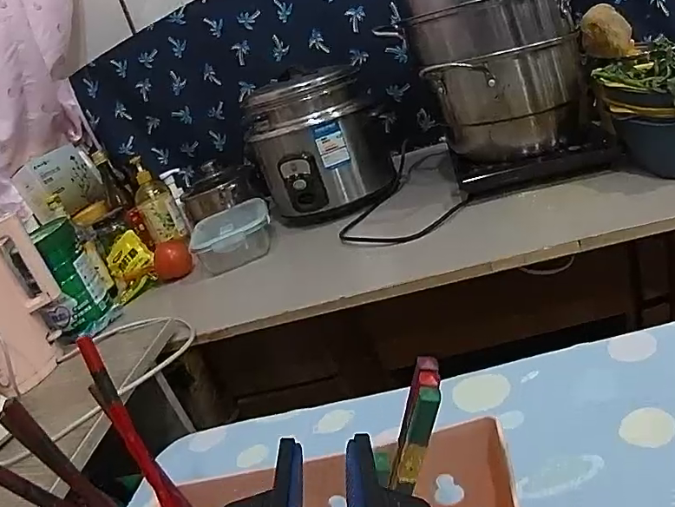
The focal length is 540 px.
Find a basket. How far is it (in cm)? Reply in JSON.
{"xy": [464, 477], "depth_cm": 26.3}
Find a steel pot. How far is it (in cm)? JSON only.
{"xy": [315, 141], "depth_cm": 88.5}
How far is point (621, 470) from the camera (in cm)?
33.7
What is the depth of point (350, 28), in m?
1.021
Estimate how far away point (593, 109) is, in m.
0.762
